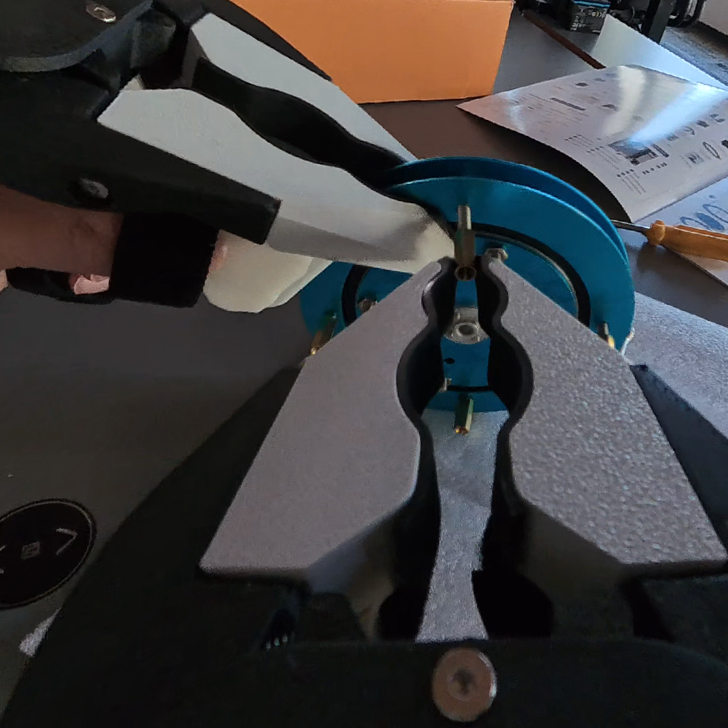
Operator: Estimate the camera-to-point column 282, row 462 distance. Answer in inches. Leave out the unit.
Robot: 3.3
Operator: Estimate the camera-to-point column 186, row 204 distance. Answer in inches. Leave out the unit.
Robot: 5.1
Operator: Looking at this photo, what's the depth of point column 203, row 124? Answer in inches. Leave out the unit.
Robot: 5.4
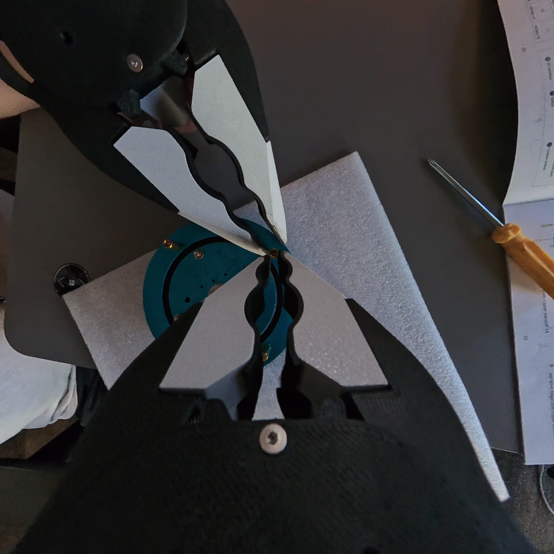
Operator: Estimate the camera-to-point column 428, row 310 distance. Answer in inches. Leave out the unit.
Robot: 7.5
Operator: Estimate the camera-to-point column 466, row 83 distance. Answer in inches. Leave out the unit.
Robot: 7.0
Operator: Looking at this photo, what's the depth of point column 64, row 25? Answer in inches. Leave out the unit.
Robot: 3.5
